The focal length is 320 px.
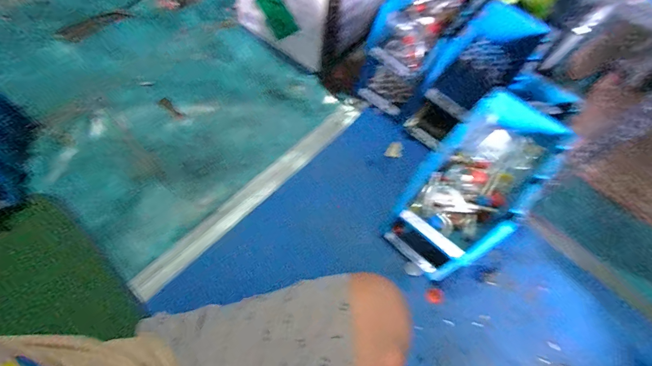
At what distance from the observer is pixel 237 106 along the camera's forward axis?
2.466 feet

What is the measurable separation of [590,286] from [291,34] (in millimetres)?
804

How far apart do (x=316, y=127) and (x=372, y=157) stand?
0.148 meters

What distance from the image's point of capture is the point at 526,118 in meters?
0.530

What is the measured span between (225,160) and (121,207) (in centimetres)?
21.4

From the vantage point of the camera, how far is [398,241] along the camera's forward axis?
1.967 feet

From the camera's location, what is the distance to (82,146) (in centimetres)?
63.9

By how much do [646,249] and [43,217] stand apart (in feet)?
3.608

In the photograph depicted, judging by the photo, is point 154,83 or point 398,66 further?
point 154,83

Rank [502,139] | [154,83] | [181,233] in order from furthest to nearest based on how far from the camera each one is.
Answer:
[154,83]
[181,233]
[502,139]

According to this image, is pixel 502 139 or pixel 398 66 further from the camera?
pixel 398 66

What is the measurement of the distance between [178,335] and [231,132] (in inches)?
17.32

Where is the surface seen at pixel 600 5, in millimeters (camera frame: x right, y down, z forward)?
(557, -360, 644)

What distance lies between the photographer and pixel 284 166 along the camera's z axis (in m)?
0.683

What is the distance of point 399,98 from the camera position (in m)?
0.725

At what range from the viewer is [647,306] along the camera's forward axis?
1.771 ft

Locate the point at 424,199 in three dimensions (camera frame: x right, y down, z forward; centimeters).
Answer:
(16.0, 2.7, 51.8)

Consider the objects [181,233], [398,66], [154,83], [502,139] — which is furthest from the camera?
[154,83]

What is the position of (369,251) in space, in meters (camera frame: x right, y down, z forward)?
(0.084, 0.132, 0.610)

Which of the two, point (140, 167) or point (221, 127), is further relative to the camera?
point (221, 127)

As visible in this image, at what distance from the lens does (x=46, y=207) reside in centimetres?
57.5

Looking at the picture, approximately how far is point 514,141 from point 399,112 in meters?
0.256

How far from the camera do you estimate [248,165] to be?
26.88 inches
